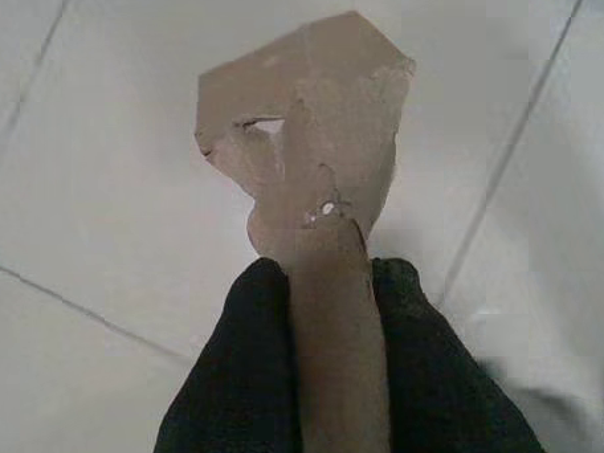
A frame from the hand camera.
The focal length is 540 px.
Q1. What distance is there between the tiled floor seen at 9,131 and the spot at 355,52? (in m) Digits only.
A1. 0.664

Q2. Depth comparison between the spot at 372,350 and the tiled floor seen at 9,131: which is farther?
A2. tiled floor seen at 9,131

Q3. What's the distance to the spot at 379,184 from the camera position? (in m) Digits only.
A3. 0.106

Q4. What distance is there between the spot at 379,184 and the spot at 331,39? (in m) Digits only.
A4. 0.039

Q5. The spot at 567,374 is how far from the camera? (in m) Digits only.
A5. 0.560

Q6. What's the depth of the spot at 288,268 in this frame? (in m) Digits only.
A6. 0.088

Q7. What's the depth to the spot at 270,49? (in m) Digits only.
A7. 0.133

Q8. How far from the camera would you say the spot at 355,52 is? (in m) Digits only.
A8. 0.118

